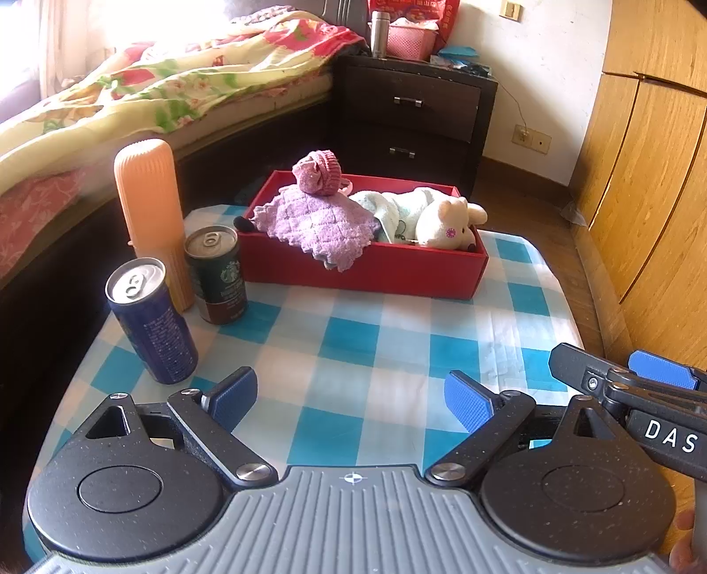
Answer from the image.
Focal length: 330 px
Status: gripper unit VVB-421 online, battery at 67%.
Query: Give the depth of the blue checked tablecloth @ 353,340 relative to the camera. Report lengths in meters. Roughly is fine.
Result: 0.34 metres.
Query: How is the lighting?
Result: Bright daylight from the left washes out the window area and part of the bed.
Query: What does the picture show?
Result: A gripper faces a cloth-covered table in a bedroom, with two cans, an orange bottle and a red box of soft toys on it.
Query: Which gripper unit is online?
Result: The gripper unit online is VVB-421.
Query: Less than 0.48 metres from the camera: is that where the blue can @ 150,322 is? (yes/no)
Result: Yes.
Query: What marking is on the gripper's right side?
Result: The white letters "DAS"
